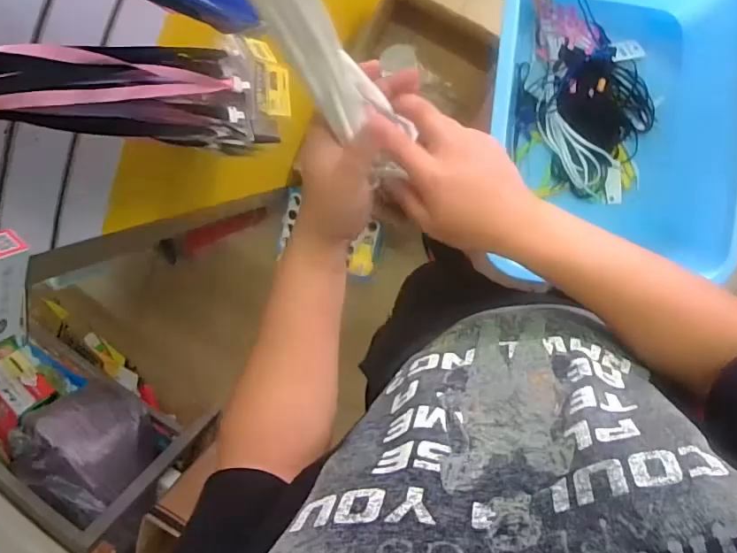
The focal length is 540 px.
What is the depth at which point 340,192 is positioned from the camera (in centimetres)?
38.5

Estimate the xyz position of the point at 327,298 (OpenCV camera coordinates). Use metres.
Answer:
(-0.033, 0.018, 0.431)

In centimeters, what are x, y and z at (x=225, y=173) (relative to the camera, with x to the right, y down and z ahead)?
(-24.5, -16.6, 88.6)

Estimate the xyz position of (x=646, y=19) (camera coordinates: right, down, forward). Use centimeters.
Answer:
(46.3, -43.3, 75.4)

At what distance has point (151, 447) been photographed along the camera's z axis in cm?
158.7

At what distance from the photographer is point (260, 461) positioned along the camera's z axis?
1.386ft

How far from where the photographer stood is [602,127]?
79.5 centimetres

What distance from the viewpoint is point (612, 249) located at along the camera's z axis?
1.210ft

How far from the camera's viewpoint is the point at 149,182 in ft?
2.617

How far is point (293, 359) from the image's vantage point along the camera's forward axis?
43.3cm

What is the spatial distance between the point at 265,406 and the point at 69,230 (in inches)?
15.01

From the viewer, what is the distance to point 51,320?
1912 mm

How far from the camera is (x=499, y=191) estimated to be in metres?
0.393
